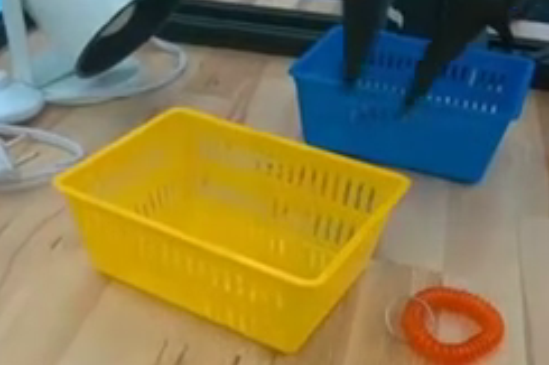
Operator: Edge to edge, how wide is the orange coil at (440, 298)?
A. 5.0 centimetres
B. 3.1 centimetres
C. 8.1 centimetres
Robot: A
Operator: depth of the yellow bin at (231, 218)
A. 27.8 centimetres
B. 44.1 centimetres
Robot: B
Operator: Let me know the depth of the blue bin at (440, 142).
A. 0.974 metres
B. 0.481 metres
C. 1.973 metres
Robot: B
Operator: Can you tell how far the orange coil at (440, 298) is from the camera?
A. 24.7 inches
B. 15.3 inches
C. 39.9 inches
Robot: B
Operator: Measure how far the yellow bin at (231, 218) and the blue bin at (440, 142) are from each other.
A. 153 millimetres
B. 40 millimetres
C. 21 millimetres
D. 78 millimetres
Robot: A
